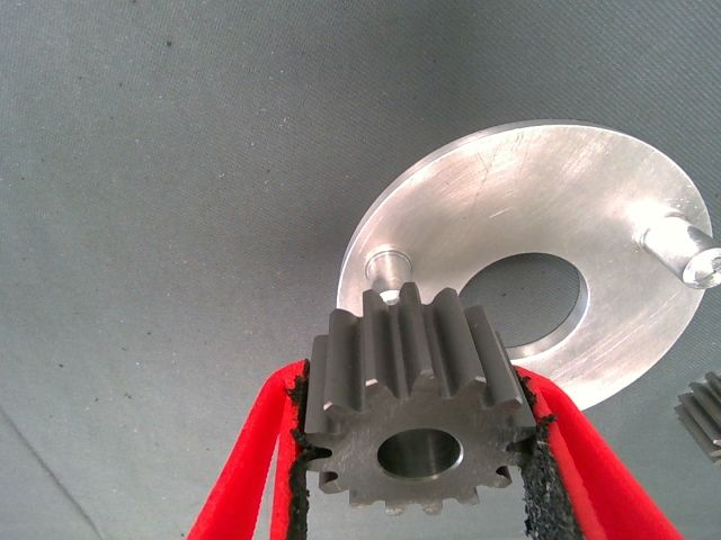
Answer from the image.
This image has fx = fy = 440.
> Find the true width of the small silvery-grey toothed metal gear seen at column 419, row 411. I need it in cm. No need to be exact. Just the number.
4
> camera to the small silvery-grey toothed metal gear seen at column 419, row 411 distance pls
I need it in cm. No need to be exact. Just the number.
7
